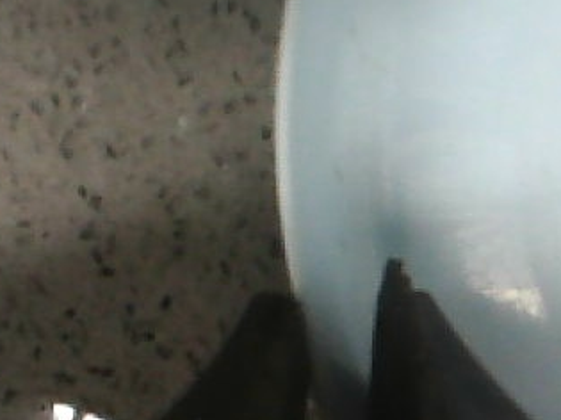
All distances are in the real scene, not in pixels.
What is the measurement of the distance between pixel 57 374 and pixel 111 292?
0.047 feet

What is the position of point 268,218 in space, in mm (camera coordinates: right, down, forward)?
(-2, 1, 130)

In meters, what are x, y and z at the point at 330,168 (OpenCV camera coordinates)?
(0.007, -0.006, 0.129)

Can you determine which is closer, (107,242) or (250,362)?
(250,362)

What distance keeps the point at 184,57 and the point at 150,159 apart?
0.052 ft

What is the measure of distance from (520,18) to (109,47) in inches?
2.40

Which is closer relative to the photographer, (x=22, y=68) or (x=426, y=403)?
(x=426, y=403)

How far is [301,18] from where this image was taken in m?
0.127

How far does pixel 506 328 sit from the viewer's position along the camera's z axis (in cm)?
13.2

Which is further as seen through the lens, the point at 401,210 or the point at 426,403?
the point at 401,210

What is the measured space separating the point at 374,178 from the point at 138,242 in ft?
0.119

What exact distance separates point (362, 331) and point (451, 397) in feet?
0.128

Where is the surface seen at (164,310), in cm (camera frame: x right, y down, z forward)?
(-1.7, 1.5, 13.2)

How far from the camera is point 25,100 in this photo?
0.131m

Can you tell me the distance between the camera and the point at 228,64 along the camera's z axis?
128 millimetres

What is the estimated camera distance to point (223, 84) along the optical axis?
12.9cm

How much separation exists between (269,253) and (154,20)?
38mm

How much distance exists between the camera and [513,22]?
0.417ft

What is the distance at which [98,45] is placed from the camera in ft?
0.425

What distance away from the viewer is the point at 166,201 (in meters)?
0.130

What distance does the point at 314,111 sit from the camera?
0.128 m
